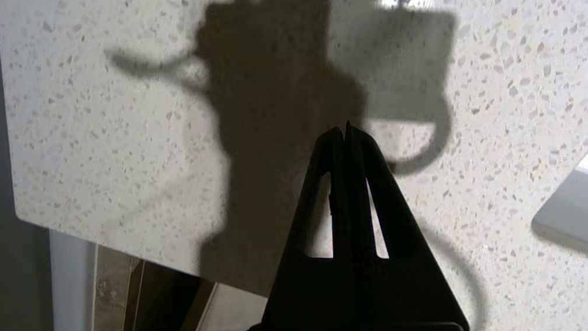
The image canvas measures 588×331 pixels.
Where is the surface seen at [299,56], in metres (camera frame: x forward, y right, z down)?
(0.189, 0.003, -0.054)

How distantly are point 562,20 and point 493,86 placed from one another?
0.130 feet

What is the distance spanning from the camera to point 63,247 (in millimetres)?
652

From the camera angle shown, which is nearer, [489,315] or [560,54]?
[560,54]

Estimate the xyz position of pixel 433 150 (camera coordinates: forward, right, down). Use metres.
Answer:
(0.205, 0.077, -0.008)

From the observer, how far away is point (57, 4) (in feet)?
0.63

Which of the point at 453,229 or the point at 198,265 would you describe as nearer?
the point at 453,229

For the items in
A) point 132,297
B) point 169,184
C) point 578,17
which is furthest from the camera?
point 132,297

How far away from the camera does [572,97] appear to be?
0.594 ft

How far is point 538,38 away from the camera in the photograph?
0.17 metres

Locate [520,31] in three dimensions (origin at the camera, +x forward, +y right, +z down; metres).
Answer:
(0.169, 0.105, -0.062)

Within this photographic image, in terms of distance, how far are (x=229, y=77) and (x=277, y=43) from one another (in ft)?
0.10

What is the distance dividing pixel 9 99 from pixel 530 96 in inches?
11.34

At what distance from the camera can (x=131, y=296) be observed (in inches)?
30.85

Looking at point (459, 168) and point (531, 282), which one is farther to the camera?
point (531, 282)

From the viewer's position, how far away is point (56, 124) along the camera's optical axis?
23.3 cm

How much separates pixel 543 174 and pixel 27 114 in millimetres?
301

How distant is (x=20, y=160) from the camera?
25.3 cm

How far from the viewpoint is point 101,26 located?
195 mm

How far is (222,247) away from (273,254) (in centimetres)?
3.6

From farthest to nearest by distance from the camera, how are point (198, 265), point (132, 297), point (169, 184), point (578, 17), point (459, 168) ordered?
1. point (132, 297)
2. point (198, 265)
3. point (169, 184)
4. point (459, 168)
5. point (578, 17)

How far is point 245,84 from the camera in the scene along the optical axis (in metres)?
0.20

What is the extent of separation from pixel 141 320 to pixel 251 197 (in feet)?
2.83
